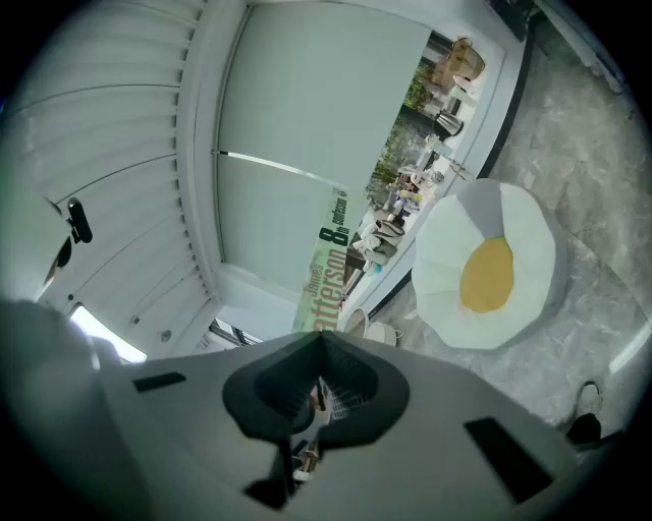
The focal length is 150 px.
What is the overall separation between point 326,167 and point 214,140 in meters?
0.849

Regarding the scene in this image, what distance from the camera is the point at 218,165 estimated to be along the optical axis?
2.840ft

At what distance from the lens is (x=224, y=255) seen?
50.52 inches

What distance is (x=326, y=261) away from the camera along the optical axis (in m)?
0.142

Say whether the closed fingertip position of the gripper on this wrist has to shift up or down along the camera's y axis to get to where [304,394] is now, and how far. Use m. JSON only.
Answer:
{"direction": "down", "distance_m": 0.037}

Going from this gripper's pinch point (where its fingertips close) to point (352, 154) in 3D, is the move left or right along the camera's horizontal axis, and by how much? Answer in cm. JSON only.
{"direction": "right", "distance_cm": 14.4}

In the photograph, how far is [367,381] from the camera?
62 mm

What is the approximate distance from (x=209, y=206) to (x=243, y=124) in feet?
2.249

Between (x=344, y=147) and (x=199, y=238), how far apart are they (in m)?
1.442

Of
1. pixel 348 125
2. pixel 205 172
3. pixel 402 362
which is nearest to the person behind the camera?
pixel 402 362

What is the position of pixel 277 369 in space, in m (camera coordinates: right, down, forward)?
(-0.024, 0.055, 0.063)

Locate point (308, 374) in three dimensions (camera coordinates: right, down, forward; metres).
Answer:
(-0.012, 0.078, 0.087)

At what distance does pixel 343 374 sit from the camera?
78 millimetres

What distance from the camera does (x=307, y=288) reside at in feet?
0.417

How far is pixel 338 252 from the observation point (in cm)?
14.8

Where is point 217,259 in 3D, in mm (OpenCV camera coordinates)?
(-1069, 17, 1326)

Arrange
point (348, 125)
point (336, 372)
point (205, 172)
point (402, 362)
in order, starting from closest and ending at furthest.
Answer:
point (402, 362) < point (336, 372) < point (348, 125) < point (205, 172)

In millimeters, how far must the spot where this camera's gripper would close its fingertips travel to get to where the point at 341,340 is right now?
25

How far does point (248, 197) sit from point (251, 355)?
1.142 meters

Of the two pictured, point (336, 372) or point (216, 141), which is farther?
point (216, 141)

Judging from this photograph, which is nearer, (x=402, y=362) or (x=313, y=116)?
(x=402, y=362)

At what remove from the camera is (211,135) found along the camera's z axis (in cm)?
75.3

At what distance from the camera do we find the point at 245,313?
5.619ft

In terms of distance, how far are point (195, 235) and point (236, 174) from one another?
799 millimetres

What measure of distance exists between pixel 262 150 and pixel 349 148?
531 mm

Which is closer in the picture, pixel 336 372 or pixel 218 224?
pixel 336 372

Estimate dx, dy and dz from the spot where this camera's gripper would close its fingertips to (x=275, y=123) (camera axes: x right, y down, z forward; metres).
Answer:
(-0.284, -0.829, 0.584)
